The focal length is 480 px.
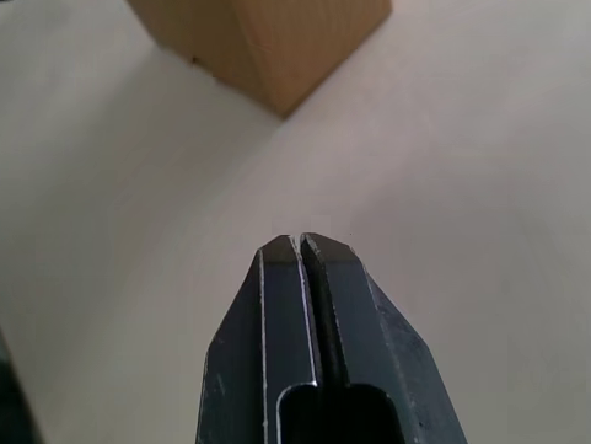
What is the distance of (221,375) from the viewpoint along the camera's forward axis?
2.48 inches

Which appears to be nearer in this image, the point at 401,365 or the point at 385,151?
the point at 401,365

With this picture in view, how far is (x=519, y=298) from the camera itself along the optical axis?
0.417 ft

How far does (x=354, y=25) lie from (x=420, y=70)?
1.27 inches

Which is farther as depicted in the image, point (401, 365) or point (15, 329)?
point (15, 329)

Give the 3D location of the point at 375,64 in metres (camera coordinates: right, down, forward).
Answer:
(0.030, -0.060, 0.183)

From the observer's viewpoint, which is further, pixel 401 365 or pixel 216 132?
pixel 216 132

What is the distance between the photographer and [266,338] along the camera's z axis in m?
0.065

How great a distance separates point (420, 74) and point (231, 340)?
0.137 m

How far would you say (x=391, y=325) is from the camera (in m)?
0.070

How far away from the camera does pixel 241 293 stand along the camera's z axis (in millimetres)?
77

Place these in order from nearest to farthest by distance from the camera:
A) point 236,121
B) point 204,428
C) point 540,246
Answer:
point 204,428, point 540,246, point 236,121

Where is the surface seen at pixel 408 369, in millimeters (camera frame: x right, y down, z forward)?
(15, 19, 64)

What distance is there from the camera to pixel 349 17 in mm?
180

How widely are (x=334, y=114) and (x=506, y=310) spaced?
0.090 metres

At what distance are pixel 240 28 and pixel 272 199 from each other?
0.193ft

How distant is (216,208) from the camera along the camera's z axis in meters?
0.178

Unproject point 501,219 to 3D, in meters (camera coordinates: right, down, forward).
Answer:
(0.059, -0.001, 0.139)

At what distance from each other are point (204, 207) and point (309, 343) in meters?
0.122

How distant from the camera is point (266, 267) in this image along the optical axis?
0.077 metres

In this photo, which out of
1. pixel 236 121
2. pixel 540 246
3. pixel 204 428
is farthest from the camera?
pixel 236 121

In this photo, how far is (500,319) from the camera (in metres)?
0.126

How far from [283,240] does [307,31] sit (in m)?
0.108
